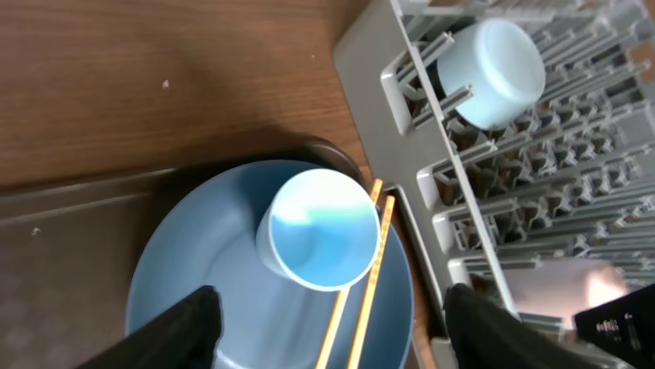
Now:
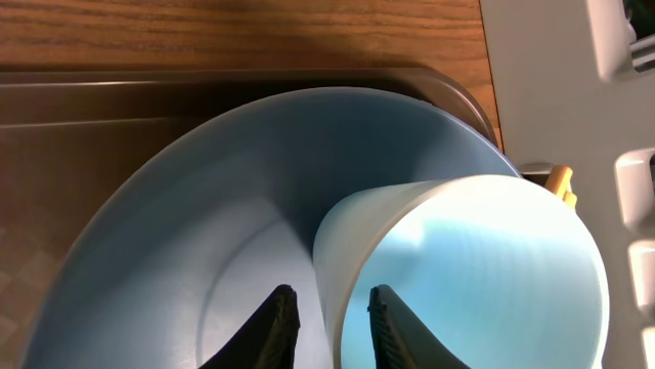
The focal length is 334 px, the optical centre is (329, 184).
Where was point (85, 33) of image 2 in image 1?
[119, 150]
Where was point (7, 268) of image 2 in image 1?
[91, 281]
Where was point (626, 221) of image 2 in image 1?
[428, 207]
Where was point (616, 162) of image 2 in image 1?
[416, 176]
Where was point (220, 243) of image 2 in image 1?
[207, 252]
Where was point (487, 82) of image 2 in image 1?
[356, 140]
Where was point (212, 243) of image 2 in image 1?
[202, 252]
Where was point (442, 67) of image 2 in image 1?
[326, 135]
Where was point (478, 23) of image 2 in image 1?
[345, 106]
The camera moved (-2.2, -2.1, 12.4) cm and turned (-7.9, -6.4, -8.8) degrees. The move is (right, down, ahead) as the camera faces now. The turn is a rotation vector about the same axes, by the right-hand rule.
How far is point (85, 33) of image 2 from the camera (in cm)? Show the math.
In image 1: (119, 150)
Lens distortion: small
Without the rotation = (119, 150) rotated by (7.9, 6.4, 8.8) degrees = (173, 78)
Disparity in x = 173 − 85 = 88 px
Pixels from centre = 173 − 329 = -156 px
Depth = (focal length × move right − pixels from centre × move ahead) / disparity = (334 × (-2.2) − (-156) × 12.4) / 88 = (-734.8 − (-1934.4)) / 88 = 1199.6 / 88 = 13.6 cm
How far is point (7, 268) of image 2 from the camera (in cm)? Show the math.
In image 1: (91, 281)
Lens distortion: small
Without the rotation = (91, 281) rotated by (7.9, 6.4, 8.8) degrees = (140, 197)
Disparity in x = 140 − 7 = 133 px
Pixels from centre = 140 − 329 = -189 px
Depth = (focal length × move right − pixels from centre × move ahead) / disparity = (334 × (-2.2) − (-189) × 12.4) / 133 = (-734.8 − (-2343.6)) / 133 = 1608.8 / 133 = 12.1 cm
